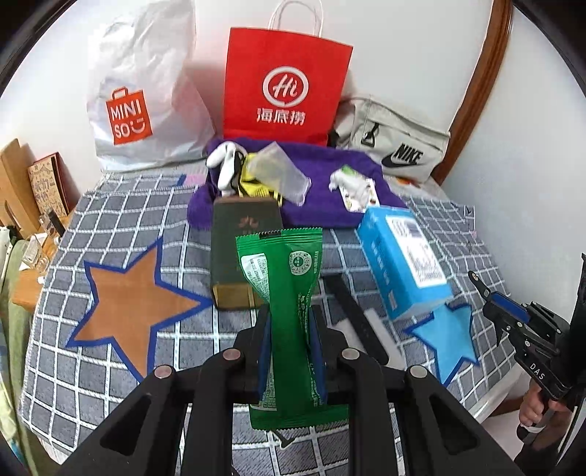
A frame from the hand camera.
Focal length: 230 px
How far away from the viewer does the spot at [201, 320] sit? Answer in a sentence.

The spot at [201, 320] sits 221 mm from the camera.

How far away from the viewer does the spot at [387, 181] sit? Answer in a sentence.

The spot at [387, 181] sits 491 mm from the camera.

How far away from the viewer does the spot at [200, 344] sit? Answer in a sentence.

The spot at [200, 344] sits 205 mm from the camera.

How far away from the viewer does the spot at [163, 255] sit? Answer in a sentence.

The spot at [163, 255] sits 254 mm from the camera.

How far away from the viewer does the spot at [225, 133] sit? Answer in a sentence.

The spot at [225, 133] sits 404 mm from the camera.

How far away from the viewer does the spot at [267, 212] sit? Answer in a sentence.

The spot at [267, 212] sits 251 mm from the camera.

